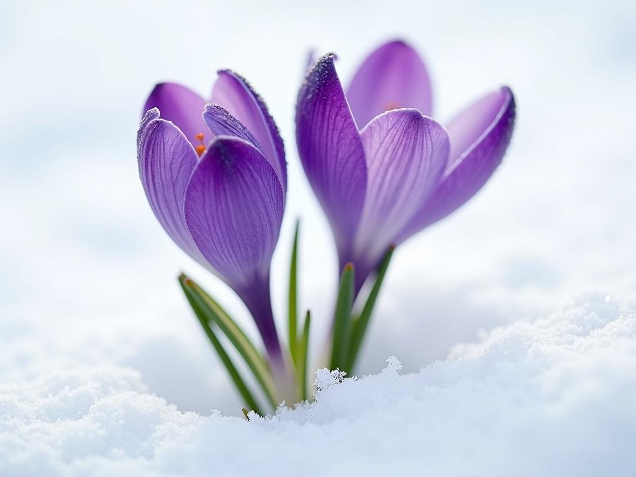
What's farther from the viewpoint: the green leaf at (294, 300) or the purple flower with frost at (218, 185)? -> green leaf
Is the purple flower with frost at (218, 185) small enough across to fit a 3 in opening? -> yes
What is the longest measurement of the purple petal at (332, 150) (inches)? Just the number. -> 1.7
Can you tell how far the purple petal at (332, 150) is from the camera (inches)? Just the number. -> 8.6
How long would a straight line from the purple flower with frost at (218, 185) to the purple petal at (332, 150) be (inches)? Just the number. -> 1.2
